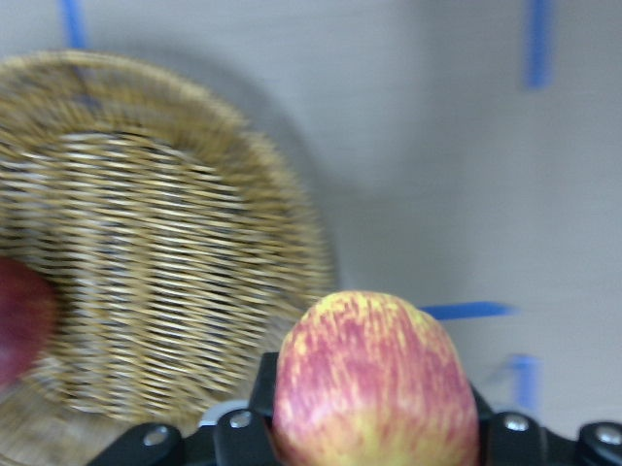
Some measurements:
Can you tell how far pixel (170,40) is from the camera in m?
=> 0.250 metres
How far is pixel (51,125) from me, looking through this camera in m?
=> 0.255 metres
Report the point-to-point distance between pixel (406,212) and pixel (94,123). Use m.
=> 0.184 metres
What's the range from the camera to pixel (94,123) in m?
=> 0.251 metres
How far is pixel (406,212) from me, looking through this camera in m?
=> 0.263 metres
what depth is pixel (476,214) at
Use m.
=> 0.261 metres
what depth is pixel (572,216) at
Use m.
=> 0.258 metres
